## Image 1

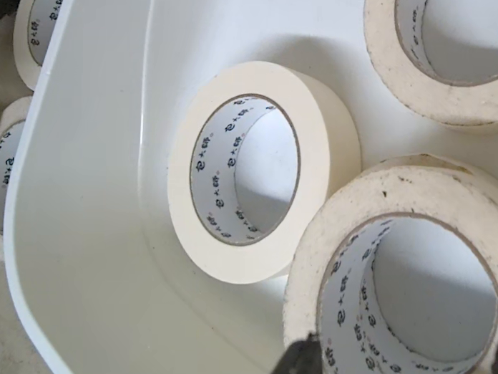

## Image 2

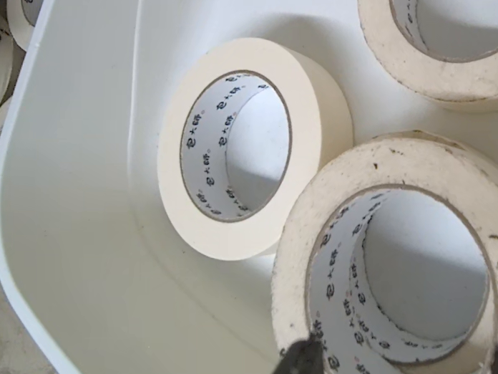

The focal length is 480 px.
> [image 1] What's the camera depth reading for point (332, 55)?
around 29.8cm
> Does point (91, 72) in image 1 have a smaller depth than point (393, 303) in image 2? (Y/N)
N
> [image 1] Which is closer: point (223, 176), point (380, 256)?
point (380, 256)
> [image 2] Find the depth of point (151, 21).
around 34.4cm
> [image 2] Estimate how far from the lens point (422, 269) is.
around 25.2cm
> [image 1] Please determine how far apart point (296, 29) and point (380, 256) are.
around 14.7cm
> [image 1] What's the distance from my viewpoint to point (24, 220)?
around 33.0cm
